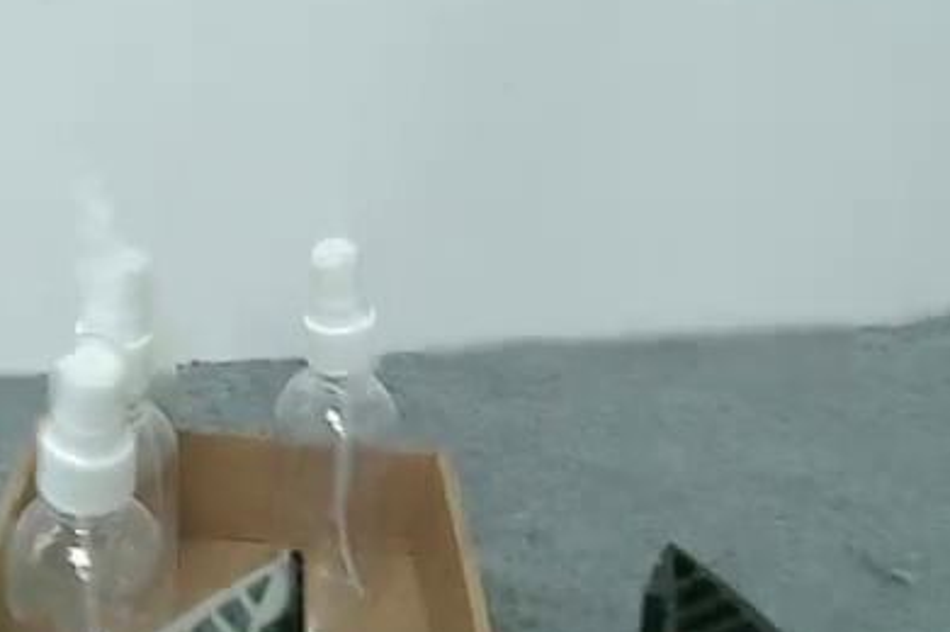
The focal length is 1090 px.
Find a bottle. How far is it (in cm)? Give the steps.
Pixel: (336, 407)
Edge pixels: (290, 442), (396, 428)
Span in pixels = √((396 − 290)² + (442 − 428)²) = 107 px
Actual span ≈ 3.9 cm
Depth = focal length × actual span / span in pixels = 1090 × 3.9 / 107 = 39.7 cm
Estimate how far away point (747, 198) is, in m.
0.692
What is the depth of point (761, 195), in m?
0.696
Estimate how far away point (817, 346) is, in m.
0.749
